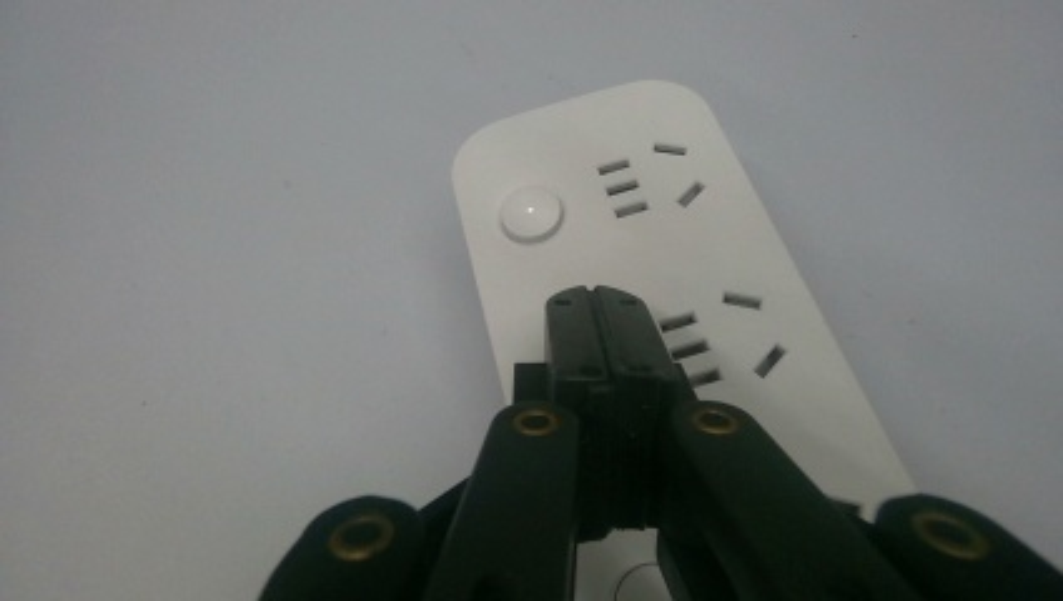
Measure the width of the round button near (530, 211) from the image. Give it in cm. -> 1.4
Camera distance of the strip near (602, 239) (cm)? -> 12.2
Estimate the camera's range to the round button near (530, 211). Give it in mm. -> 126
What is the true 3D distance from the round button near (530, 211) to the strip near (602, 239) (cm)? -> 1.8
